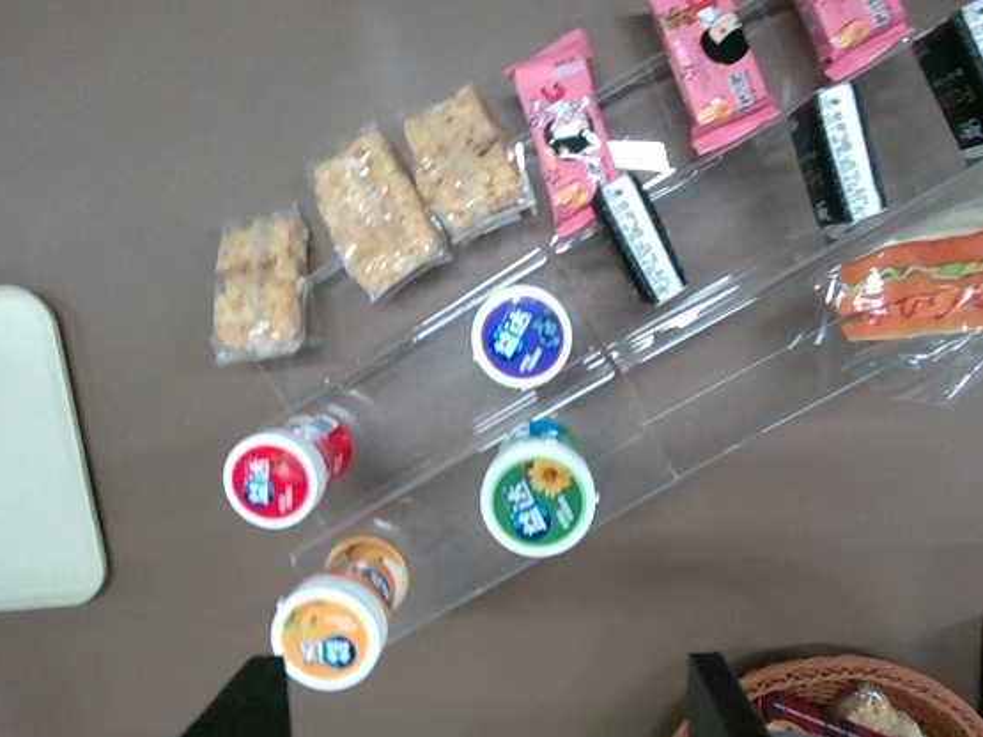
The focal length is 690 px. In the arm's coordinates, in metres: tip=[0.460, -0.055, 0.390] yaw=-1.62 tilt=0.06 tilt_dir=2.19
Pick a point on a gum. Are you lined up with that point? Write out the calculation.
Gum: at (537, 496)
Where the gripper would land: (534, 481)
Gap right in the image ≈ 0.001 m
Gap up in the image ≈ -0.008 m
Image right, in the arm's axes = (cos(yaw), sin(yaw)) = (cos(-1.62), sin(-1.62)) = (-0.049, -0.999)
Image up, in the arm's axes = (-sin(yaw), cos(yaw)) = (0.999, -0.049)
Move = gap right × image right + gap up × image up = 0.001 × (-0.049, -0.999) + (-0.008) × (0.999, -0.049) = (-0.008, -0.001) m
New position = tip + move = (0.460, -0.055) + (-0.008, -0.001) = (0.452, -0.056) m
Length of the move = √((-0.008)² + (-0.001)²) = 0.008 m
Lined up (within 0.02 m)? 0.008 < 0.02, so yes
